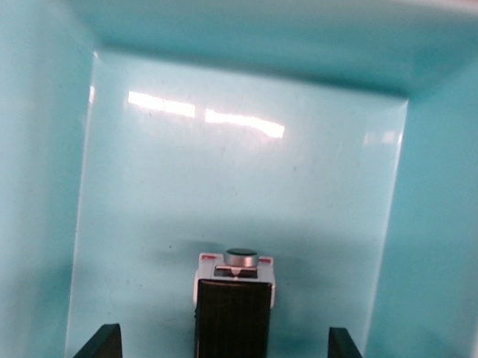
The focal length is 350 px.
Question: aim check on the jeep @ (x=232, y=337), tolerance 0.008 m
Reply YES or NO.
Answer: NO

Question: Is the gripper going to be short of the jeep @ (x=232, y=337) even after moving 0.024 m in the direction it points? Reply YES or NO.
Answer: YES

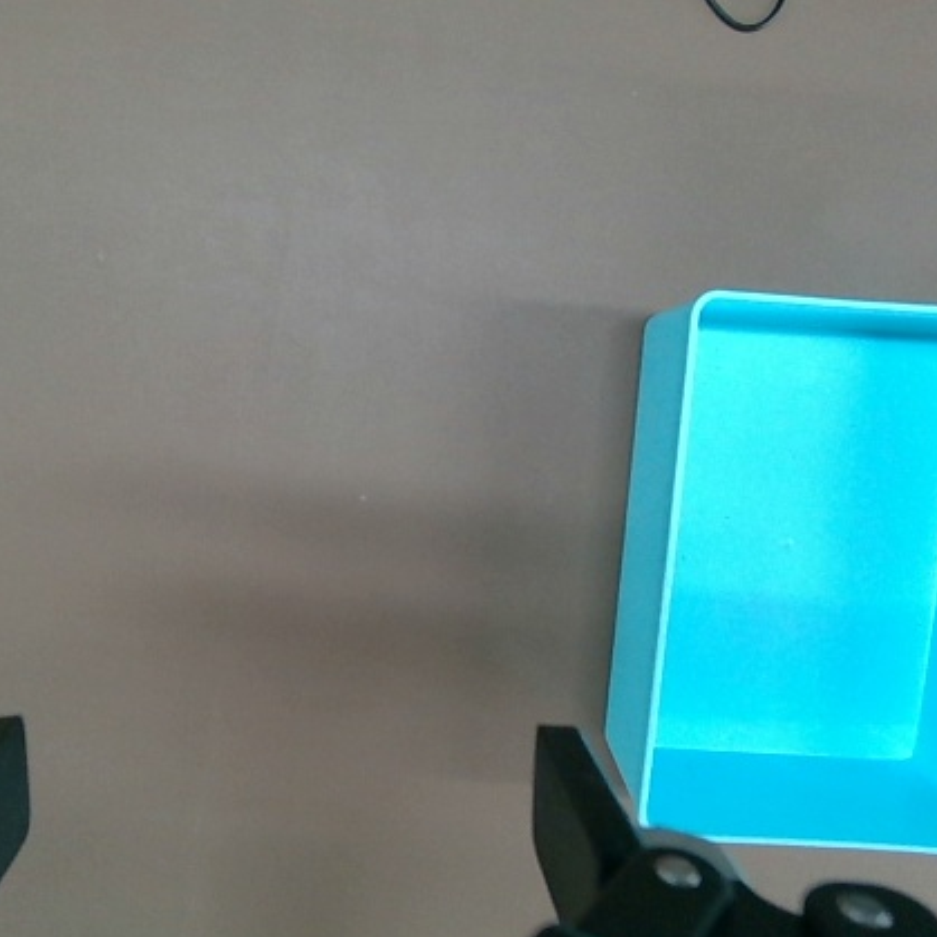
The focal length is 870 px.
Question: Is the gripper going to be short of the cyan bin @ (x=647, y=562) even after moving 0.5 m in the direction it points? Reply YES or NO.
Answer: NO

